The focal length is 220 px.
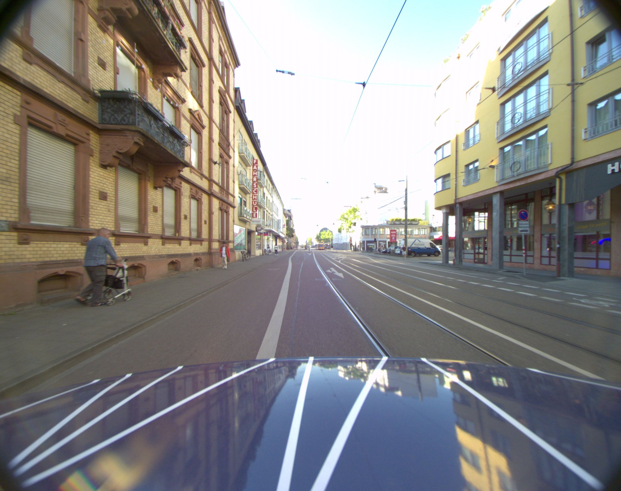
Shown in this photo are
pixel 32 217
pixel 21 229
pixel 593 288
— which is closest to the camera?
pixel 21 229

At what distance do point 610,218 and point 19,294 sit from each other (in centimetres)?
2164

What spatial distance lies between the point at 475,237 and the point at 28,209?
82.1 ft

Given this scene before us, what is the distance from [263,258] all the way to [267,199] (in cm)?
1356

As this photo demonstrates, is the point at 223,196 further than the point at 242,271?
Yes

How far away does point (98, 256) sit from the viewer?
490 cm

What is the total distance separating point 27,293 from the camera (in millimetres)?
4443

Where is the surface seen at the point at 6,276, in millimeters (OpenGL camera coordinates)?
(-5859, -554, -4186)

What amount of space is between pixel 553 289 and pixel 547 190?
309 inches

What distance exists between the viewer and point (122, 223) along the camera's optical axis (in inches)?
281

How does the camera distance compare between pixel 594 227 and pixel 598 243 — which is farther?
pixel 598 243

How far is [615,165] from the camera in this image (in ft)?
28.2

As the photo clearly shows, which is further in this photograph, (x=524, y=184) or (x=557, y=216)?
(x=524, y=184)

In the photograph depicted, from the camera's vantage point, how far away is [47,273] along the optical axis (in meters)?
4.82

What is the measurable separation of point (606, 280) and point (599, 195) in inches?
188

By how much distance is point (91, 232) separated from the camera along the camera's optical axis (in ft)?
19.3

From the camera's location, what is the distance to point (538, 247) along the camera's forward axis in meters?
14.0

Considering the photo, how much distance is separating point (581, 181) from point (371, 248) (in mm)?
43071

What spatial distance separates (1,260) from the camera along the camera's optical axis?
414 cm

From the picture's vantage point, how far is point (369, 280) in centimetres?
1092

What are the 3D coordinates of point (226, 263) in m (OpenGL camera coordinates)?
(-5.20, -0.95, -13.33)

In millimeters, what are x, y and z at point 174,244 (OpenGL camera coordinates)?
(-6136, 165, -9730)

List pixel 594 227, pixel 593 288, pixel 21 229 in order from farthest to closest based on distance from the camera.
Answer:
pixel 594 227 → pixel 593 288 → pixel 21 229
